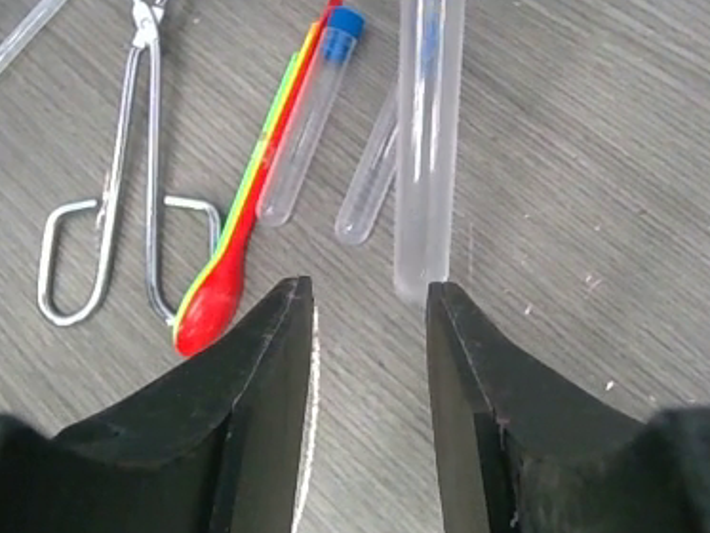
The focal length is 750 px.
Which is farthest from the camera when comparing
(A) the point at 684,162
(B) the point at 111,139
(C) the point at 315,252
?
(B) the point at 111,139

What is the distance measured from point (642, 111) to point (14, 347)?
0.816 feet

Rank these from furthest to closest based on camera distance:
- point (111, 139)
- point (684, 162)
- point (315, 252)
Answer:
point (111, 139)
point (315, 252)
point (684, 162)

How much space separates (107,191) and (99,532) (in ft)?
0.86

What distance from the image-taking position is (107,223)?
289 millimetres

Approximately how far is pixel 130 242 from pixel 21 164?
0.06m

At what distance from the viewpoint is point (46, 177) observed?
11.97 inches

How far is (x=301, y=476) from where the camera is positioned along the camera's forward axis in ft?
0.85

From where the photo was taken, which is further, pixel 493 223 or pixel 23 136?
pixel 23 136

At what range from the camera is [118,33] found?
0.31 metres

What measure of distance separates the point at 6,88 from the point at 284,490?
0.27 m

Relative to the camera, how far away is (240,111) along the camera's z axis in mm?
287

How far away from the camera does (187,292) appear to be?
0.918 feet

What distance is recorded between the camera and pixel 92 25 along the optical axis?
31.1cm

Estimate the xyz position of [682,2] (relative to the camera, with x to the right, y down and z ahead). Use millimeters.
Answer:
(114, -92, 249)

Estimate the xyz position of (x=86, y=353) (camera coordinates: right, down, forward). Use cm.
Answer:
(-10.1, 3.2, 28.7)

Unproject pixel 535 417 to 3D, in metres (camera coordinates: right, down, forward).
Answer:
(0.019, 0.016, 0.080)

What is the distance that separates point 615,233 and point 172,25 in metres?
0.19

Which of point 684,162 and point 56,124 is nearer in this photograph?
point 684,162

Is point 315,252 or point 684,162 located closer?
point 684,162

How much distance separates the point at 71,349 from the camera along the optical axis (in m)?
0.29

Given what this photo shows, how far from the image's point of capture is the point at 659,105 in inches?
9.70

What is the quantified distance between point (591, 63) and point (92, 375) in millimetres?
214
